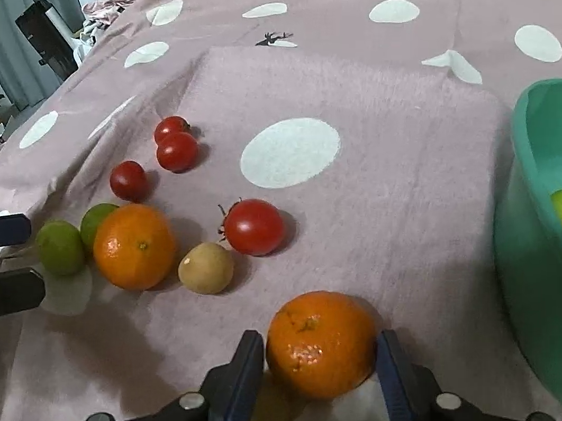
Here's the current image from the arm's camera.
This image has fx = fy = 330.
Moving the cherry tomato at (255,229) only sideways to close the gap with the green fruit at (57,239), does it go right or left?
Answer:
left
If this photo were mirrored left to right, would the green fruit at (57,239) end up on the left half?
Answer:
no
